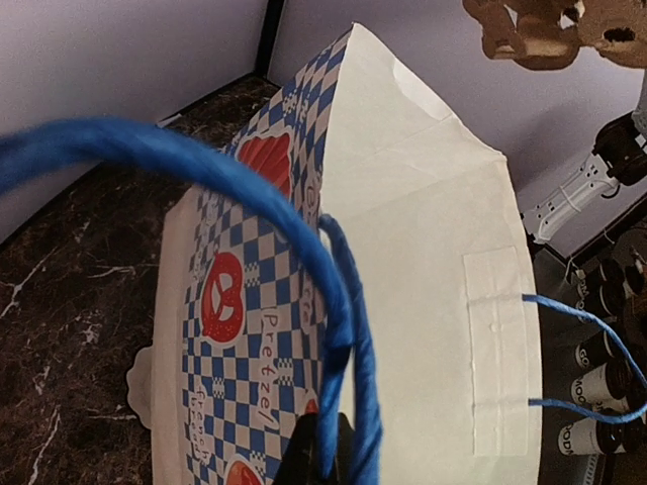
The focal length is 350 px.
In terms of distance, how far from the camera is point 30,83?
0.356m

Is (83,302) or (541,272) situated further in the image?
(541,272)

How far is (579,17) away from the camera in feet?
0.518

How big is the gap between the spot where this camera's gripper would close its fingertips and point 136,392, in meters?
0.377

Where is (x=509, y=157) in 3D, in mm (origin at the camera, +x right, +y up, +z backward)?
(459, 205, -716)

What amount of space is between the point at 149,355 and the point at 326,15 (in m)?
0.808

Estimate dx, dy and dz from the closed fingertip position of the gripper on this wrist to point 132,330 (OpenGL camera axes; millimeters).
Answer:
(-262, -70, -347)

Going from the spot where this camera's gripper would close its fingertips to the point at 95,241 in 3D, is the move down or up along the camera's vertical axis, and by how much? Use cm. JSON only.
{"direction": "up", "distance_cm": 5.7}

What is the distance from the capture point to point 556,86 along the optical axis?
21.58 inches

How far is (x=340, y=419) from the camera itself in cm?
8.2

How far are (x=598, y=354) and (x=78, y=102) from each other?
3.673ft

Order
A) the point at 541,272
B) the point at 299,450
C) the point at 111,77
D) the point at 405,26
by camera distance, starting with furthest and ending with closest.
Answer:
the point at 541,272
the point at 405,26
the point at 111,77
the point at 299,450

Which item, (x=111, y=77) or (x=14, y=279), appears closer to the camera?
(x=14, y=279)

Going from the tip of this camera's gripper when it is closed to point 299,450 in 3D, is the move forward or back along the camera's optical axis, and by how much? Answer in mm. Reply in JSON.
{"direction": "back", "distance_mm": 22}

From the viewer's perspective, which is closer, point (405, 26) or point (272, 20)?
point (405, 26)

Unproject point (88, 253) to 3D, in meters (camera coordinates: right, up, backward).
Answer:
(-0.365, -0.015, -0.479)

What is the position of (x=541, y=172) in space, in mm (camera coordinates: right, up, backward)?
(536, 169, -690)

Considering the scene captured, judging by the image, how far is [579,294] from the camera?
25.78 inches

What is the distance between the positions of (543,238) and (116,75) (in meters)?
0.816

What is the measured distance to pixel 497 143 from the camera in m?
0.714

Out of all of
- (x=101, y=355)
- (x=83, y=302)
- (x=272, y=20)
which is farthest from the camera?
(x=272, y=20)

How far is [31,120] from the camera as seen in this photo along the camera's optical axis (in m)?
0.395

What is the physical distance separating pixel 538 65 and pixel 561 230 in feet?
2.303

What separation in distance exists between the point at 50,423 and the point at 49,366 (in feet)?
0.273

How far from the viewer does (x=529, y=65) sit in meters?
0.220

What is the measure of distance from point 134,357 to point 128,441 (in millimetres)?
118

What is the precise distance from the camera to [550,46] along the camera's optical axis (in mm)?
189
